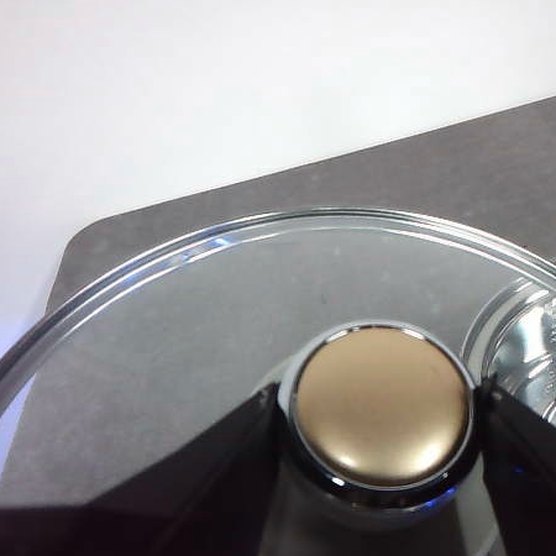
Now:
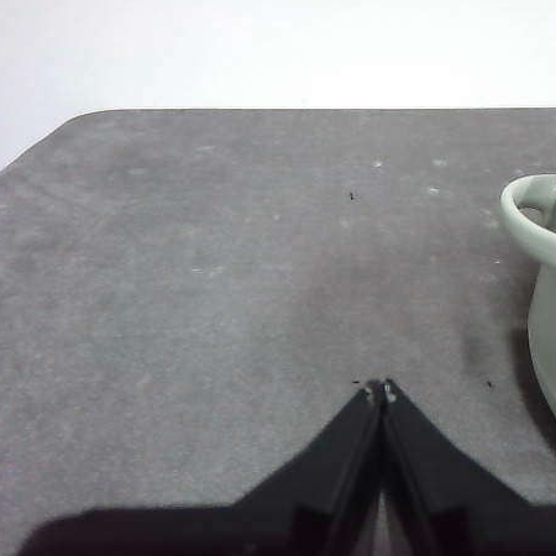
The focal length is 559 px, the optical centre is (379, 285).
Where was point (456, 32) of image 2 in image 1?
[380, 85]
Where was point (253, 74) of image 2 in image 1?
[213, 164]
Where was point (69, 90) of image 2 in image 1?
[61, 218]
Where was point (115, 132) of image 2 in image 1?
[116, 258]
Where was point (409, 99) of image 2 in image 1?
[353, 147]
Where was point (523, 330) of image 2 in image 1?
hidden
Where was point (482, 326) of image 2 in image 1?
hidden
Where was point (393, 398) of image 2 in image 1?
on the gripper
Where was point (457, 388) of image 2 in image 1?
hidden
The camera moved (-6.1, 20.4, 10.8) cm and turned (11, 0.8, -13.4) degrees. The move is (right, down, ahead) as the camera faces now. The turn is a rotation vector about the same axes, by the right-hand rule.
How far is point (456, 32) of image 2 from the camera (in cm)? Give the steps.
In image 1: (380, 85)
Lens distortion: small
Without the rotation = (380, 85) rotated by (-11, -0.8, 13.4) degrees = (404, 203)
Parallax in y = 203 - 32 = 171 px
Pixels from centre = 203 - 285 = -82 px
Depth = (focal length · move down - pixels from centre · move ahead) / parallax = (559 · 20.4 - (-82) · 10.8) / 171 = (11403.6 - (-885.6)) / 171 = 12289.2 / 171 = 71.9 cm
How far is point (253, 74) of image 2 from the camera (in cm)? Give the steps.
In image 1: (213, 164)
Lens distortion: small
Without the rotation = (213, 164) rotated by (-11, -0.8, 13.4) degrees = (229, 237)
Parallax in y = 237 - 74 = 163 px
Pixels from centre = 237 - 285 = -48 px
Depth = (focal length · move down - pixels from centre · move ahead) / parallax = (559 · 20.4 - (-48) · 10.8) / 163 = (11403.6 - (-518.4)) / 163 = 11922 / 163 = 73.1 cm
